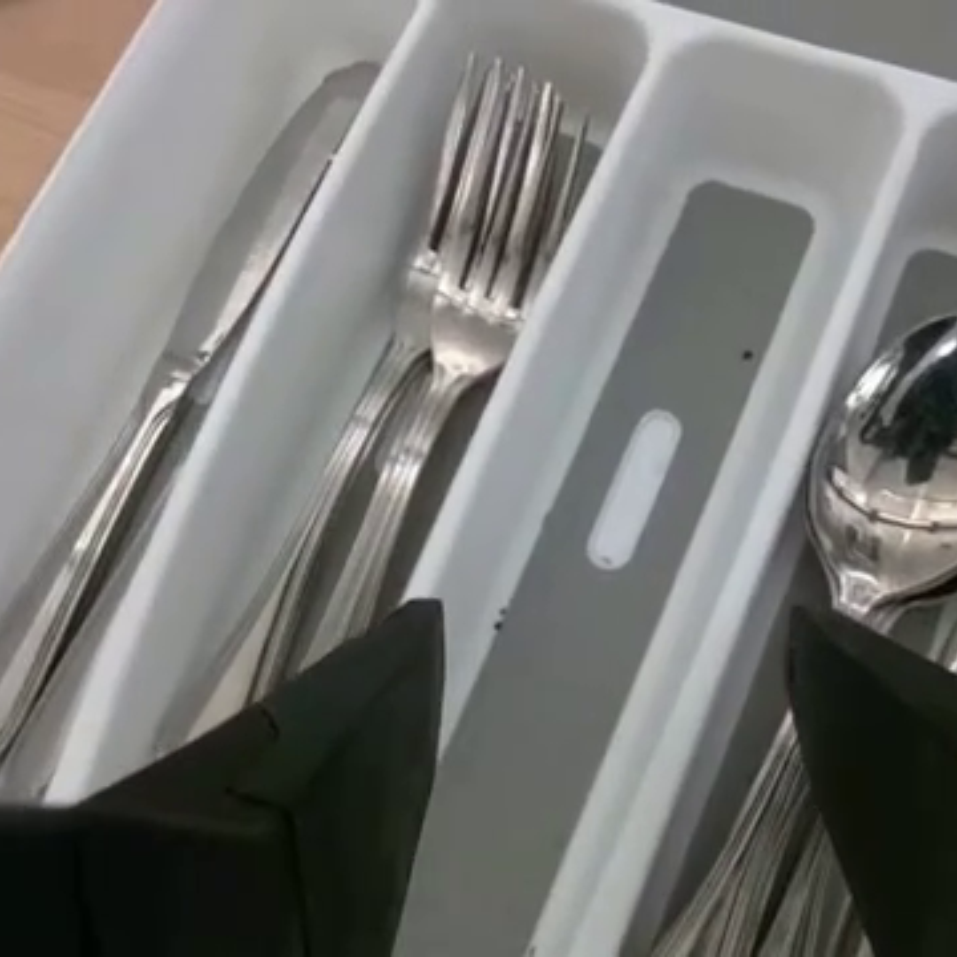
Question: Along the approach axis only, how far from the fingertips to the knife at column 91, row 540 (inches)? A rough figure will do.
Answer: about 4 inches

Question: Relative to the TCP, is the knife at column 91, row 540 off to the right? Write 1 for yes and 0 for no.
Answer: 0

